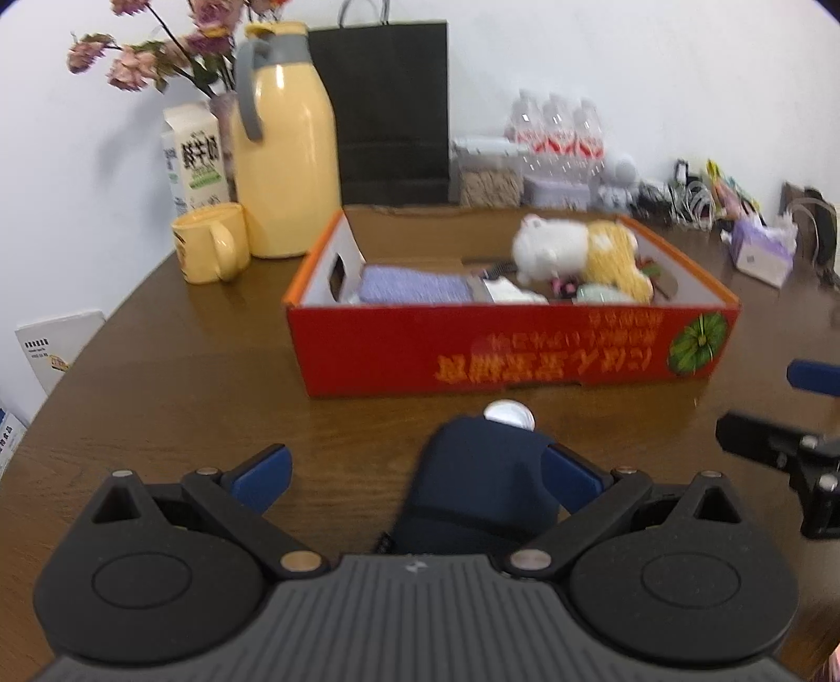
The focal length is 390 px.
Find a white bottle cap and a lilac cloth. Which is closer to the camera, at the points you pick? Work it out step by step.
White bottle cap: at (520, 413), depth ~ 23.3 cm
Lilac cloth: at (383, 285), depth ~ 27.0 cm
Compare the depths: 23.3 < 27.0
Closer: white bottle cap
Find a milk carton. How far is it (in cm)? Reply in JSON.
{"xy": [190, 129], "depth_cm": 42.6}
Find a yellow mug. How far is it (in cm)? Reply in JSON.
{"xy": [211, 235], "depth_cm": 39.6}
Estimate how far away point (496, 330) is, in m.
0.228
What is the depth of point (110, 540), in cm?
5.1
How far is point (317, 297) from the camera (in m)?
0.270
